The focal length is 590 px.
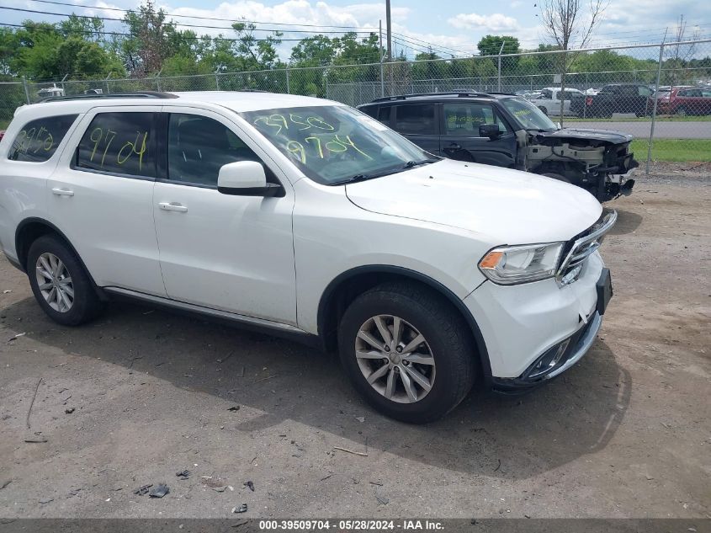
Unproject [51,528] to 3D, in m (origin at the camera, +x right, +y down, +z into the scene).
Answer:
(-1.45, 1.25, 2.83)

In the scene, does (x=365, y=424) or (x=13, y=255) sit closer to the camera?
(x=365, y=424)

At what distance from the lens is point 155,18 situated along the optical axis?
4038 centimetres

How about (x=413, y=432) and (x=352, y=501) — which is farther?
(x=413, y=432)

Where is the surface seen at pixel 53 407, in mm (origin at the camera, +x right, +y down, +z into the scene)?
(-2002, 937, 3939)

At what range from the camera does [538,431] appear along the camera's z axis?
3428 millimetres

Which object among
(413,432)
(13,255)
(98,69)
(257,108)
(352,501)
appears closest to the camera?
(352,501)

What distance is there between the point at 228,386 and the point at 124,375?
0.85 meters

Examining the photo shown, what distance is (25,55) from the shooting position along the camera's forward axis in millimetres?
48344

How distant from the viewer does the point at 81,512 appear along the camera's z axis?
2930 millimetres

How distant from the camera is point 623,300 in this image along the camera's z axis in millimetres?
5305

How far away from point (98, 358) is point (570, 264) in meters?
3.54

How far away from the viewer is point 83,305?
499 cm

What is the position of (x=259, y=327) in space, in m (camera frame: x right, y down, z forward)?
(-0.64, 0.41, 3.98)

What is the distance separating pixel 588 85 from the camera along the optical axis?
14820 millimetres

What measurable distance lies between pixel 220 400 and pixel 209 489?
0.92 metres

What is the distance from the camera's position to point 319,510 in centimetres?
286

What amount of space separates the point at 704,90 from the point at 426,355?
16926 millimetres

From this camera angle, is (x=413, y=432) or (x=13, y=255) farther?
(x=13, y=255)

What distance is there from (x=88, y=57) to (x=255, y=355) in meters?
46.4

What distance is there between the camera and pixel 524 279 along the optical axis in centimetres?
308

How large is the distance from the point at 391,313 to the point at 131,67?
65561mm

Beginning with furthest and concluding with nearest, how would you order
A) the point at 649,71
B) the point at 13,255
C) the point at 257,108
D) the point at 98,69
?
the point at 98,69 → the point at 649,71 → the point at 13,255 → the point at 257,108
